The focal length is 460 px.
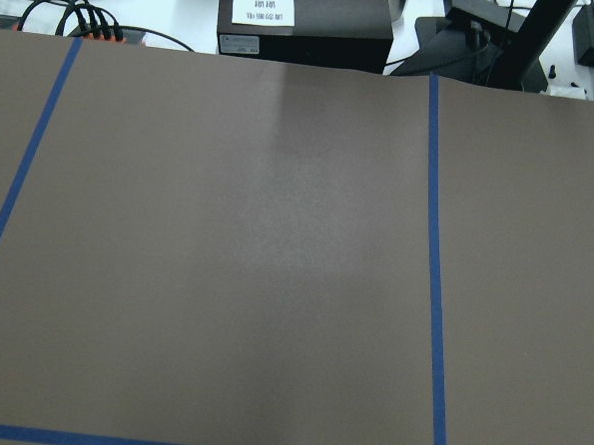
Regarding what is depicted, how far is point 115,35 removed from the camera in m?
0.625

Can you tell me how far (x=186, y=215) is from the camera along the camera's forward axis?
1.428ft

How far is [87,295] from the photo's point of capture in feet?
1.287

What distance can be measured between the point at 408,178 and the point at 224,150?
7.59 inches

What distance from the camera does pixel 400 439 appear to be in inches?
14.25

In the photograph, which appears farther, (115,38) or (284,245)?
(115,38)

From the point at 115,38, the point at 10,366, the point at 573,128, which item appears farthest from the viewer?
the point at 115,38

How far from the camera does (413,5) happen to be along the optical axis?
745 mm

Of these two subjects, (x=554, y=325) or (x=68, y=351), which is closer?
(x=68, y=351)

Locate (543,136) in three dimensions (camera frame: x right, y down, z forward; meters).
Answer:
(0.278, -0.097, 0.519)

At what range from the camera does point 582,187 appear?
19.31 inches

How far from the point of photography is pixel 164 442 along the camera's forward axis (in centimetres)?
34.6

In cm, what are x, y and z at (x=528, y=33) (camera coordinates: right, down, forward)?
(26.5, -21.7, 52.6)

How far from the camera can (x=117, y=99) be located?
49.3 cm

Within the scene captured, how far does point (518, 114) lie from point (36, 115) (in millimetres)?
528

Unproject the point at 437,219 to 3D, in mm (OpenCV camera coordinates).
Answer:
(140, -3, 457)

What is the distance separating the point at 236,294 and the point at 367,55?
370 millimetres

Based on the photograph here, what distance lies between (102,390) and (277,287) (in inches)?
6.35

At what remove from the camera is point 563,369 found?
1.307ft

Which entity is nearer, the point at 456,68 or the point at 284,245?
the point at 284,245

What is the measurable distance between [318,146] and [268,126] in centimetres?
5.9

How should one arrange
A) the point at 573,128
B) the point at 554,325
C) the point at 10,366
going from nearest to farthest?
the point at 10,366, the point at 554,325, the point at 573,128

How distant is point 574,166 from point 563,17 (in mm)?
161
